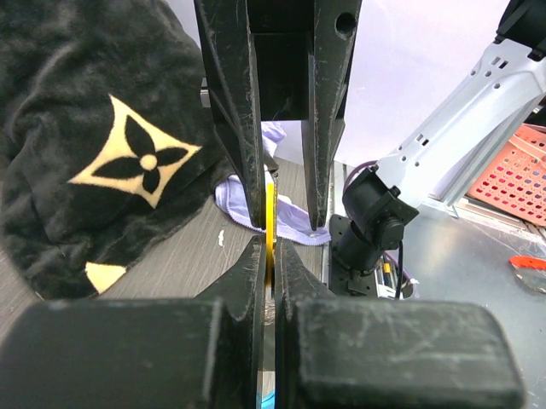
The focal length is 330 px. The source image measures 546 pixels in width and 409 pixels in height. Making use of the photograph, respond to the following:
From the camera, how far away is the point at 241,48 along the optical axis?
0.430 feet

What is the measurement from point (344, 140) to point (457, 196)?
0.287 meters

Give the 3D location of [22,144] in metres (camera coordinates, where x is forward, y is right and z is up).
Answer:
(0.389, -0.295, 0.072)

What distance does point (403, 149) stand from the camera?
40.2cm

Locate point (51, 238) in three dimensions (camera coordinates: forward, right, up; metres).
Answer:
(0.371, -0.248, -0.036)

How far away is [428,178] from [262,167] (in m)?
0.312

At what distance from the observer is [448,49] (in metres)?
0.597

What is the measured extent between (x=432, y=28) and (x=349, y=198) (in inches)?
14.91

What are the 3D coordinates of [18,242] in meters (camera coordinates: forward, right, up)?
(0.361, -0.278, -0.040)

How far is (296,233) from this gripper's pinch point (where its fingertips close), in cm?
37.0

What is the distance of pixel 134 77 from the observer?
1.271 feet

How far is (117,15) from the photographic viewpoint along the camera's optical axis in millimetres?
384

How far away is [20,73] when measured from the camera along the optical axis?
356 millimetres

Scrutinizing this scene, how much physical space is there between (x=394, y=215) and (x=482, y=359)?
400 mm

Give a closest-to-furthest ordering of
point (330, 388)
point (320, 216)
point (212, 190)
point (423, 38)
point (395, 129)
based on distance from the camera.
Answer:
point (330, 388)
point (320, 216)
point (212, 190)
point (423, 38)
point (395, 129)

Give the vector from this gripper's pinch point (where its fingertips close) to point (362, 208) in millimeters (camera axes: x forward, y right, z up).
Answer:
(271, 114, 14)

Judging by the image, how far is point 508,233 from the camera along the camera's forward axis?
74.1cm

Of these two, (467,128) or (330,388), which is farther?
(467,128)

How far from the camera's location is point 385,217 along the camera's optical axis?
0.408 m

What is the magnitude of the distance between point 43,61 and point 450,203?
2.562 ft

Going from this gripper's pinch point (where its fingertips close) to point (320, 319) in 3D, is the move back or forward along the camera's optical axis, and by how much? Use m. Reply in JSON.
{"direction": "back", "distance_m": 0.116}

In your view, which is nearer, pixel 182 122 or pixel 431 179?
pixel 431 179

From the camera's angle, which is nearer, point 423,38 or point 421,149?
point 421,149

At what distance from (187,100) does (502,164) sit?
70.4 centimetres

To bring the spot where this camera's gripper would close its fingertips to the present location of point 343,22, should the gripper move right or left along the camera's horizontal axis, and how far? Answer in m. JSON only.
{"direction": "right", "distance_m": 0.031}

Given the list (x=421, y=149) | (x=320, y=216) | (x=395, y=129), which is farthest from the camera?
(x=395, y=129)

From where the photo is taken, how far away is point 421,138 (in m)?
0.386
